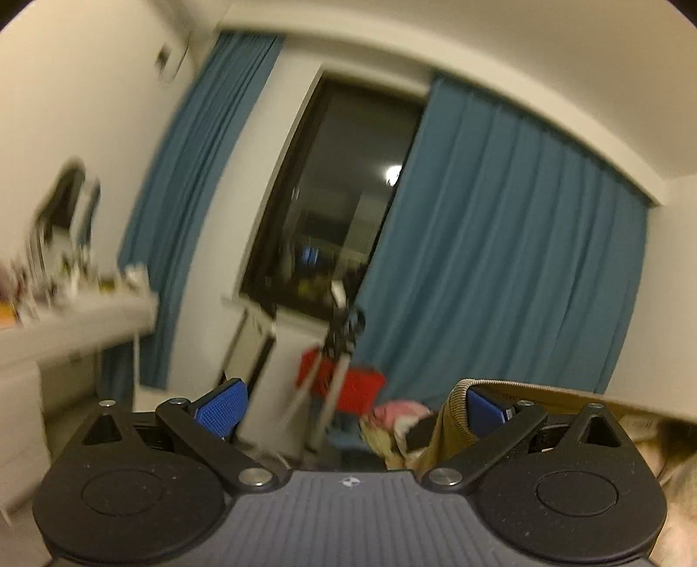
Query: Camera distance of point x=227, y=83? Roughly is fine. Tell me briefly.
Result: Somewhere near 1.4 m.
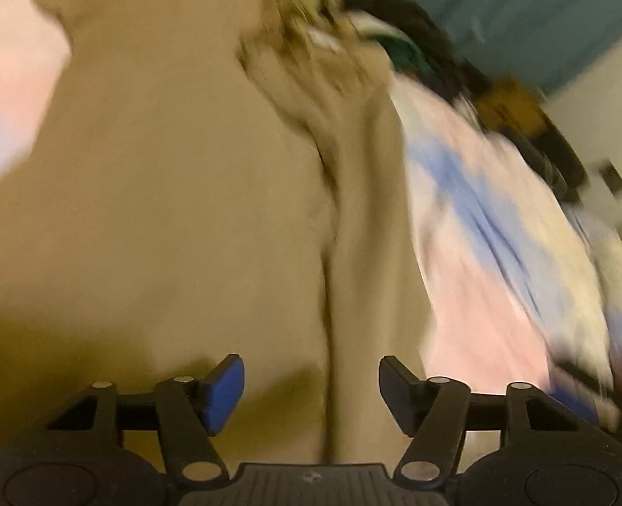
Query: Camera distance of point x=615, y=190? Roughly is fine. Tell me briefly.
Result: Somewhere near 1.3 m.
